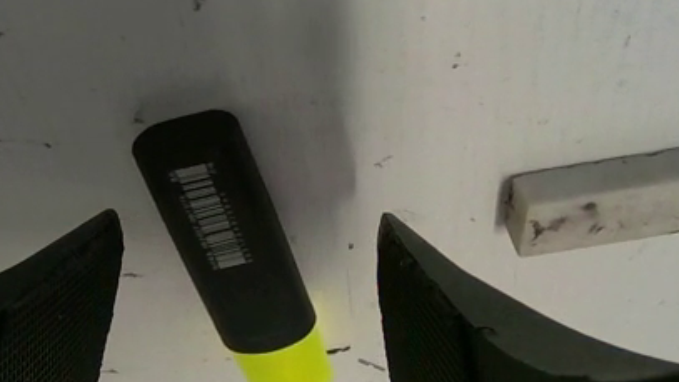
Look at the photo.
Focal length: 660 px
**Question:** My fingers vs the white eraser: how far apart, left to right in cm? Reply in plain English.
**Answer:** To be in line with the white eraser, the fingertips should slide 10.5 centimetres to the right.

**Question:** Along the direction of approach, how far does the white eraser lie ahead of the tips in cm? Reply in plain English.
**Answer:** The white eraser lies ahead of the gripper tips, along the gripper axis, by 1.2 centimetres.

